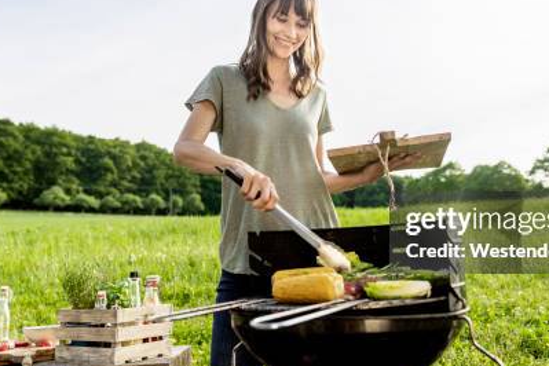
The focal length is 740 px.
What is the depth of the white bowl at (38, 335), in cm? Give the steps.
Endpoints: (22, 333), (58, 333)
Actual size ≈ 20.4 cm
Size in the image = 58 - 22 = 36 px
Distance = focal length × actual size / size in the image = 740 × 20.4 / 36 = 419.3 cm
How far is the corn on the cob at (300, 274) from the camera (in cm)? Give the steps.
Endpoints: (271, 276), (335, 271)
Actual size ≈ 18.6 cm
Size in the image = √((335 - 271)² + (276 - 271)²) = 64 px
Distance = focal length × actual size / size in the image = 740 × 18.6 / 64 = 215.1 cm
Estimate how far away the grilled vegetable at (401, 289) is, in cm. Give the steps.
Endpoints: (363, 290), (431, 289)
Actual size ≈ 18.6 cm
Size in the image = √((431 - 363)² + (290 - 289)²) = 68 px
Distance = focal length × actual size / size in the image = 740 × 18.6 / 68 = 202.4 cm
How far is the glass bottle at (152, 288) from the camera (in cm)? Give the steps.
Endpoints: (151, 275), (151, 305)
Actual size ≈ 16.8 cm
Size in the image = 305 - 275 = 30 px
Distance = focal length × actual size / size in the image = 740 × 16.8 / 30 = 414.4 cm
